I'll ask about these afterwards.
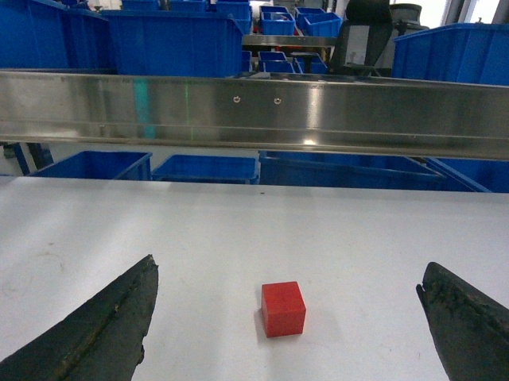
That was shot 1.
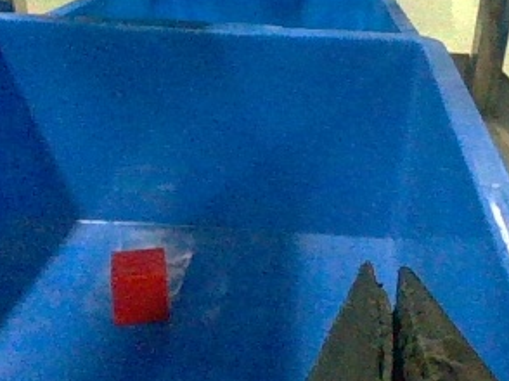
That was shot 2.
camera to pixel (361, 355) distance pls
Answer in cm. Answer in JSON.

{"answer_cm": 8.0}

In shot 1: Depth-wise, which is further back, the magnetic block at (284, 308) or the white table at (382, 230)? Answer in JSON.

{"answer": "white table"}

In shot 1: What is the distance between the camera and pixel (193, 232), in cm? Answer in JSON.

{"answer_cm": 43.4}

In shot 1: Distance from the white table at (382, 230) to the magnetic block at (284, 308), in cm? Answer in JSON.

{"answer_cm": 23.5}

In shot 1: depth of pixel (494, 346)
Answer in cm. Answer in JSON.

{"answer_cm": 7.1}

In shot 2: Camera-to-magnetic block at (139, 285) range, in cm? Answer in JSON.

{"answer_cm": 47.1}

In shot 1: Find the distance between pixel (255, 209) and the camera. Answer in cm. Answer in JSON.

{"answer_cm": 48.6}

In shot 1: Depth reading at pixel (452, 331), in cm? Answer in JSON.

{"answer_cm": 8.3}

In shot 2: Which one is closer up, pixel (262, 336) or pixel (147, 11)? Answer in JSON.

{"answer": "pixel (262, 336)"}

